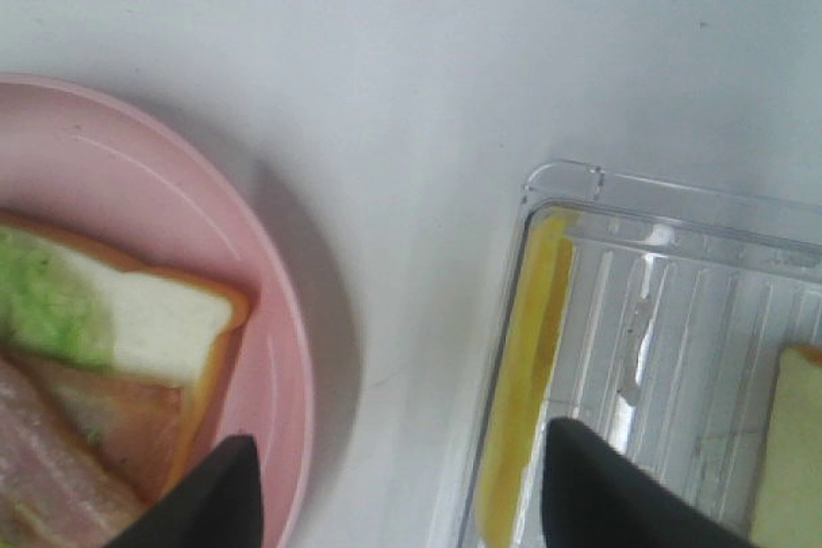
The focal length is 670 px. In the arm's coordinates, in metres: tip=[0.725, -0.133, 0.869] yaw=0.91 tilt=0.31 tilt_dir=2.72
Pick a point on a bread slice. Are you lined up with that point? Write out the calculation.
Bread slice: pixel (54, 294)
Spot straight below the gripper: (407, 366)
Error right in the picture ≈ -0.110 m
Error up in the picture ≈ 0.026 m
Picture right, in the arm's axes = (cos(yaw), sin(yaw)) = (cos(0.91), sin(0.91)) = (0.614, 0.790)
Picture up, in the arm's axes = (-sin(yaw), cos(yaw)) = (-0.790, 0.614)
Move = error right × picture right + error up × picture up = -0.110 × (0.614, 0.790) + 0.026 × (-0.790, 0.614) = (-0.088, -0.071) m
Goal = tip + move = (0.725, -0.133) + (-0.088, -0.071) = (0.637, -0.204) m
Length of the move = √((-0.088)² + (-0.071)²) = 0.113 m
Lined up (within 0.02 m)? 0.113 ≥ 0.02, so no
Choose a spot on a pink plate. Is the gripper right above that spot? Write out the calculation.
Pink plate: pixel (52, 149)
Spot straight below the gripper: (407, 366)
Error right in the picture ≈ -0.120 m
Error up in the picture ≈ 0.074 m
Picture right, in the arm's axes = (cos(yaw), sin(yaw)) = (cos(0.91), sin(0.91)) = (0.614, 0.790)
Picture up, in the arm's axes = (-sin(yaw), cos(yaw)) = (-0.790, 0.614)
Move = error right × picture right + error up × picture up = -0.120 × (0.614, 0.790) + 0.074 × (-0.790, 0.614) = (-0.132, -0.049) m
Goal = tip + move = (0.725, -0.133) + (-0.132, -0.049) = (0.593, -0.182) m
Length of the move = √((-0.132)² + (-0.049)²) = 0.141 m
Lined up (within 0.02 m)? 0.141 ≥ 0.02, so no
